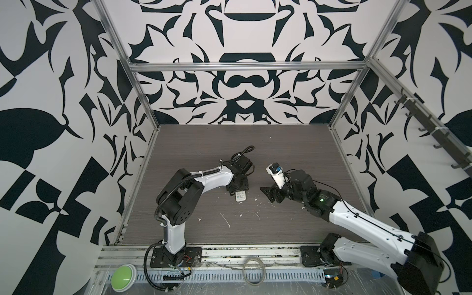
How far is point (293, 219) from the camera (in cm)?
85.3
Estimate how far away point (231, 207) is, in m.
0.891
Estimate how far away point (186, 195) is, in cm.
49.3
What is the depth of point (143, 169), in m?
1.086
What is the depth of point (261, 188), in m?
0.759
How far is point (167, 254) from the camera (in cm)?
64.2
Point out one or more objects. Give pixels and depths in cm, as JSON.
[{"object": "white remote control", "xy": [240, 197], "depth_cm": 89.7}, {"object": "green push button", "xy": [124, 277], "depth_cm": 71.5}, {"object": "white slotted cable duct", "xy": [197, 277], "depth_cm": 71.3}]
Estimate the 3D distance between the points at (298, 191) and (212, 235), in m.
0.441
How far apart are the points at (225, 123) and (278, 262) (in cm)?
84.0
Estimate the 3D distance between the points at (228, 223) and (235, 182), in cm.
25.0
